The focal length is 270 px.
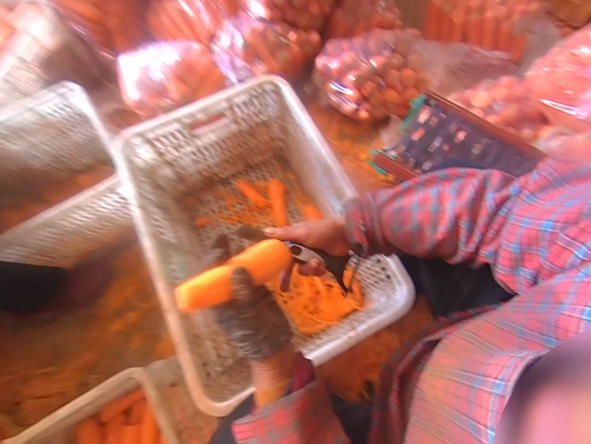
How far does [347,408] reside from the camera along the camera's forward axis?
0.67m

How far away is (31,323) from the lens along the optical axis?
72.8 cm

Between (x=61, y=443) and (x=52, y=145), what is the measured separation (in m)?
0.79

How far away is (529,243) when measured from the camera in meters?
0.26

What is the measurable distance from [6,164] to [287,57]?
0.90m

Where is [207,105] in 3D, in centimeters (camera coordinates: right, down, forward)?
(-20.7, -27.4, 63.4)

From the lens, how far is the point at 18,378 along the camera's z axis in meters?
0.75

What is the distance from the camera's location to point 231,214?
86.8cm

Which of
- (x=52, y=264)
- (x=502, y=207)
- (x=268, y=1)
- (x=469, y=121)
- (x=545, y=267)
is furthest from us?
(x=268, y=1)

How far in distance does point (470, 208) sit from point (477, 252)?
54 millimetres

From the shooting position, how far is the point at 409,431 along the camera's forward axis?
0.28 m

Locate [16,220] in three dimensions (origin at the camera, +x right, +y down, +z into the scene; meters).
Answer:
(-0.901, -0.005, 0.869)

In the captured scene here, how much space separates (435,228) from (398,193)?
7.1cm

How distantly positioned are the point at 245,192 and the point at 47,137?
0.59m

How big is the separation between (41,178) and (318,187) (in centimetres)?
88.3

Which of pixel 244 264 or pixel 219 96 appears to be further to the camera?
pixel 219 96

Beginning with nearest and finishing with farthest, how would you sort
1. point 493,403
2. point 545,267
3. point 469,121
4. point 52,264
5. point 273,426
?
point 493,403
point 545,267
point 273,426
point 469,121
point 52,264

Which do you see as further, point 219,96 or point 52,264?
point 52,264

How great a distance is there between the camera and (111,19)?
0.92 metres

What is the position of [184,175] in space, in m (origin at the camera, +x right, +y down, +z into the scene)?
(-0.334, -0.139, 0.809)

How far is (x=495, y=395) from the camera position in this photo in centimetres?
15.7

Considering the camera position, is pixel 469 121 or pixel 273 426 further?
pixel 469 121

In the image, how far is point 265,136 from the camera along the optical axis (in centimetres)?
83.5
